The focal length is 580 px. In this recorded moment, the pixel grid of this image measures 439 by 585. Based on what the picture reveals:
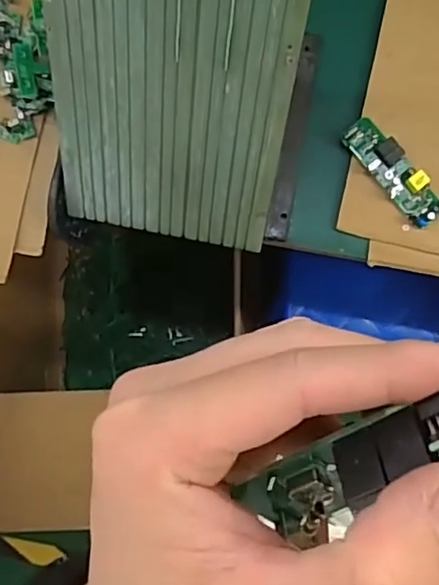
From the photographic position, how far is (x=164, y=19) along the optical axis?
0.392 metres

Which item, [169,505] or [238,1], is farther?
[238,1]

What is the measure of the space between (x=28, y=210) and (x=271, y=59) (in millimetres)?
278

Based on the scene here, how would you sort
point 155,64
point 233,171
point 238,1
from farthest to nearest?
point 233,171, point 155,64, point 238,1

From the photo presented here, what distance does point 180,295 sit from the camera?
48.54 inches

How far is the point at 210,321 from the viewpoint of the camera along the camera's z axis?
1223 mm

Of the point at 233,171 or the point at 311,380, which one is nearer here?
the point at 311,380

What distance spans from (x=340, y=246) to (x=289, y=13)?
0.740 feet

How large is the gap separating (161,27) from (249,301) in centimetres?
73.0

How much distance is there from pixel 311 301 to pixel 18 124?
44.5 centimetres

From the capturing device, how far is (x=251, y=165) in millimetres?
465

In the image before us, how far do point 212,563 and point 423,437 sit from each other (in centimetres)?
5.0

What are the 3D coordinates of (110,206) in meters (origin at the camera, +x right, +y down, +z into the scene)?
(-0.098, -0.078, 0.526)

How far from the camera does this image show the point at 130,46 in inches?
16.20

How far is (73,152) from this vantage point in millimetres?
487

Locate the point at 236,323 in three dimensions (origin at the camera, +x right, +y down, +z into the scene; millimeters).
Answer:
(28, 48, 917)

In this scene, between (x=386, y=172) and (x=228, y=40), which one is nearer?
(x=228, y=40)

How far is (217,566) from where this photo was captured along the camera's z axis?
0.119 meters

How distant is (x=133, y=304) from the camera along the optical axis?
1.258 m

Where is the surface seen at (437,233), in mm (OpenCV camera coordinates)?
(202, -55, 524)

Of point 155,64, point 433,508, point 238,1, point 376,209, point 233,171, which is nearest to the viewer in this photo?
point 433,508

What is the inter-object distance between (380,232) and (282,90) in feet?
0.590

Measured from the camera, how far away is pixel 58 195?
524mm
